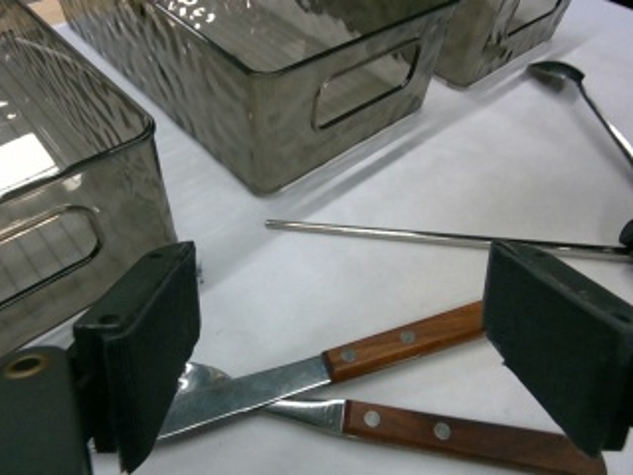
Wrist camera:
Please report the distance between the lens and the rod at column 442, row 238. [m] Leave out the unit. 0.232
Is it point column 287, row 373 or point column 554, row 200 that's farther from the camera? point column 554, row 200
depth check: point column 376, row 226 vs point column 99, row 80, which is farther point column 376, row 226
Is point column 624, row 359 farther from the camera than point column 277, row 208, or is it the other way around? point column 277, row 208
What distance is point column 596, row 200 from the camera at (m)? Leave out the unit. 0.263
Measure the straight-line distance from the rod at column 442, row 238 to point column 554, row 200. [m] Leave out the unit. 0.084
